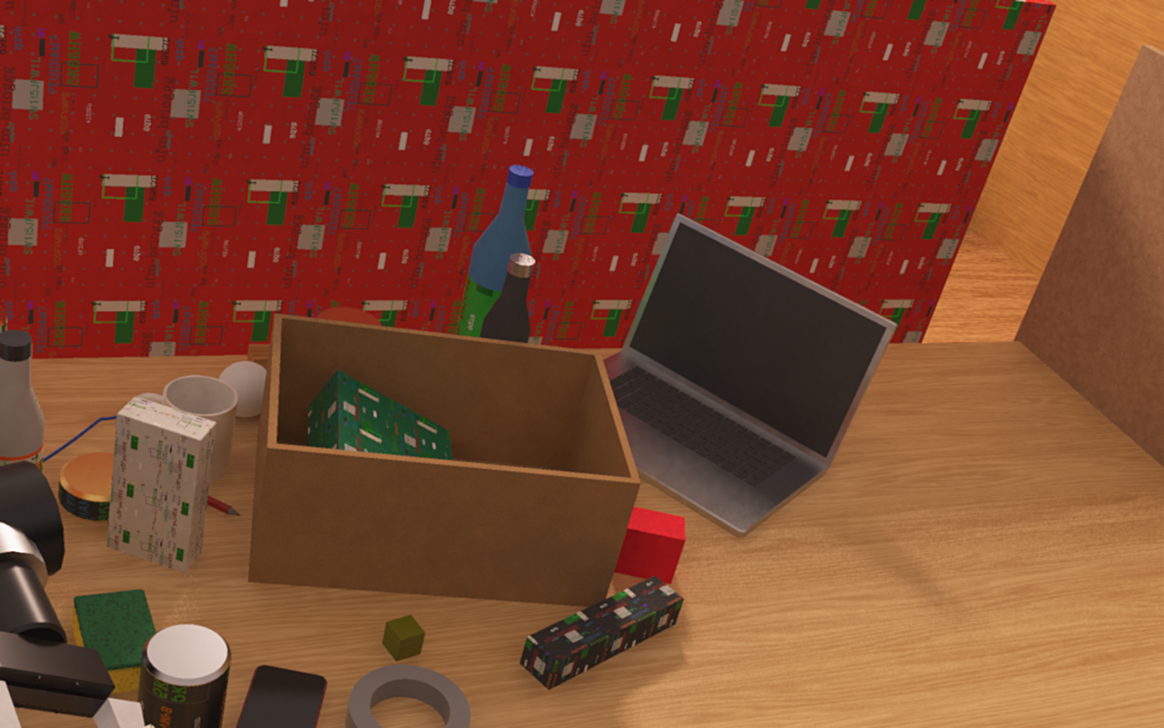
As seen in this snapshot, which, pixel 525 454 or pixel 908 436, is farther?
pixel 908 436

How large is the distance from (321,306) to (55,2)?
1.892ft

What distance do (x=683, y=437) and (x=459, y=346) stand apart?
373mm

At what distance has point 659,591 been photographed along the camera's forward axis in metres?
1.566

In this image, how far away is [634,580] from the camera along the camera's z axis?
1635mm

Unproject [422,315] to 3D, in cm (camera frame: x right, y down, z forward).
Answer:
(-24.3, -7.4, 220.5)

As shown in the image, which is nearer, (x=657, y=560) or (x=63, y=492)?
(x=63, y=492)

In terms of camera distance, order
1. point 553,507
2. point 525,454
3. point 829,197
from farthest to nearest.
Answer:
point 829,197
point 525,454
point 553,507

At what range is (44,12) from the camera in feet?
5.729

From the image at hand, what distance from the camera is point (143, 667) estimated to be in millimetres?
1218

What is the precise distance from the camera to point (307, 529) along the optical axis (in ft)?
4.798

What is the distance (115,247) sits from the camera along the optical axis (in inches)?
76.76

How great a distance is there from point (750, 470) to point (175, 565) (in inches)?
29.28

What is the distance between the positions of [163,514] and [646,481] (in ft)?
2.022

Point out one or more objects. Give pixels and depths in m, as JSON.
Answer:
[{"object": "sponge", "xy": [115, 631], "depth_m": 1.335}, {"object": "block", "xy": [652, 545], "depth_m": 1.617}]

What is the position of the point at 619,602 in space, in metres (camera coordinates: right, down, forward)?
(0.040, 0.253, 1.534)

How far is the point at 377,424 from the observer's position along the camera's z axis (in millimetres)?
1603

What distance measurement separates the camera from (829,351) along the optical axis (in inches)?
74.80
